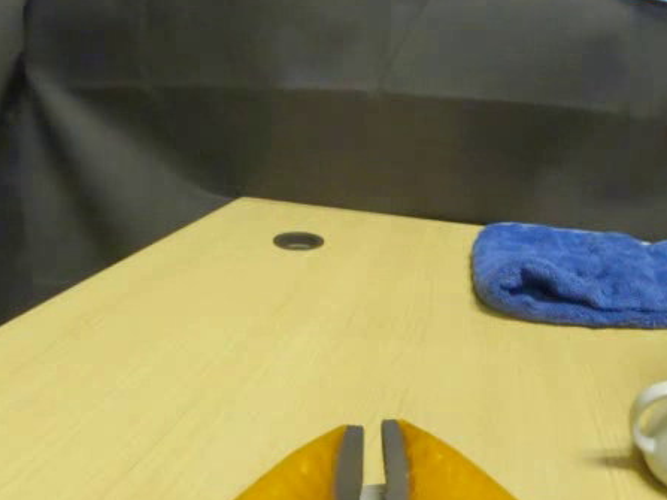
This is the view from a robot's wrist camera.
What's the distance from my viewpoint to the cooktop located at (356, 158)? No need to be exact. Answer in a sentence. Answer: This photo doesn't show any cooktop.
